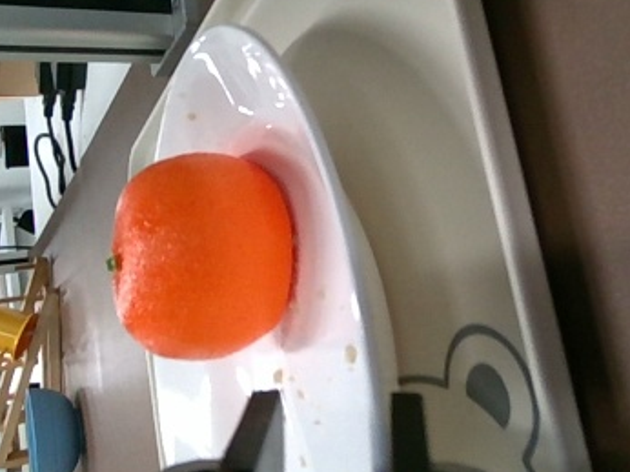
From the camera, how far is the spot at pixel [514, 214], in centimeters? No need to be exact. 14 cm, roughly.
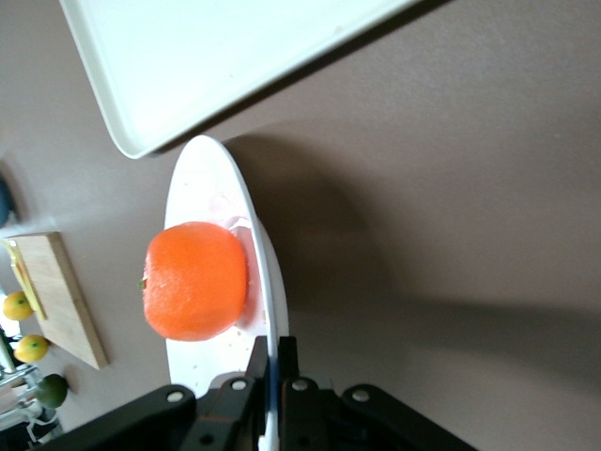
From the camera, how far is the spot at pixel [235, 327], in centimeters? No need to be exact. 22 cm, roughly.
